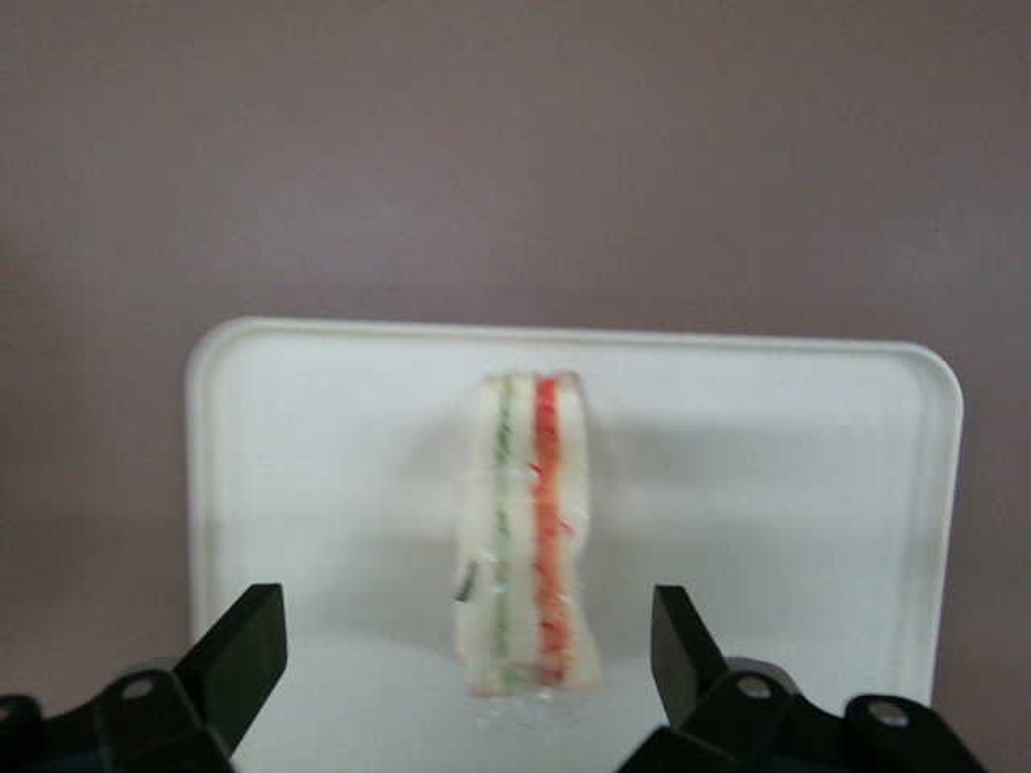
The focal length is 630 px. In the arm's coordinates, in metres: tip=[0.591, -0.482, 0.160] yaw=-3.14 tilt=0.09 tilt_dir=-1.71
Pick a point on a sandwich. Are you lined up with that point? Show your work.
Sandwich: at (532, 540)
Going straight down, the gripper lands at: (489, 481)
Error right in the image ≈ 0.020 m
Error up in the image ≈ -0.027 m
Image right, in the arm's axes = (cos(yaw), sin(yaw)) = (cos(-3.14), sin(-3.14)) = (-1.000, -0.002)
Image up, in the arm's axes = (-sin(yaw), cos(yaw)) = (0.002, -1.000)
Move = error right × image right + error up × image up = 0.020 × (-1.000, -0.002) + (-0.027) × (0.002, -1.000) = (-0.020, 0.027) m
Target = tip + move = (0.591, -0.482) + (-0.020, 0.027) = (0.571, -0.455) m
Length of the move = √((-0.020)² + 0.027²) = 0.034 m
Lined up (within 0.02 m)? 0.034 ≥ 0.02, so no
